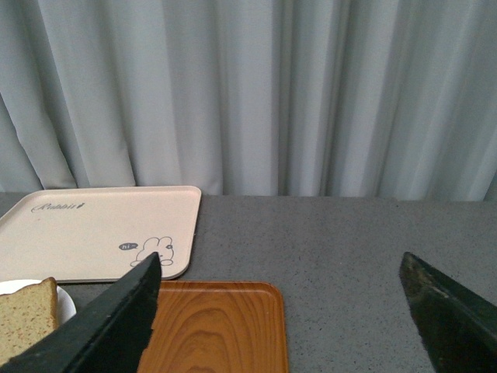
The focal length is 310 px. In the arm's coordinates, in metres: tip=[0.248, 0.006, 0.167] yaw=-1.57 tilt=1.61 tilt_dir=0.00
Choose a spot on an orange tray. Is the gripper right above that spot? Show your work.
Orange tray: at (218, 326)
Going straight down, the gripper lands: below the picture
Gap right in the picture ≈ -0.055 m
Gap up in the picture ≈ 0.191 m
Picture right, in the arm's axes = (cos(yaw), sin(yaw)) = (cos(-1.57), sin(-1.57)) = (0.001, -1.000)
Picture up, in the arm's axes = (-sin(yaw), cos(yaw)) = (1.000, 0.001)
Move = gap right · picture right + gap up · picture up = -0.055 · (0.001, -1.000) + 0.191 · (1.000, 0.001) = (0.191, 0.055) m
Goal = tip + move = (0.248, 0.006) + (0.191, 0.055) = (0.439, 0.061) m
Distance to move = √(0.191² + 0.055²) = 0.199 m
Lined up (within 0.02 m)? 0.199 ≥ 0.02, so no
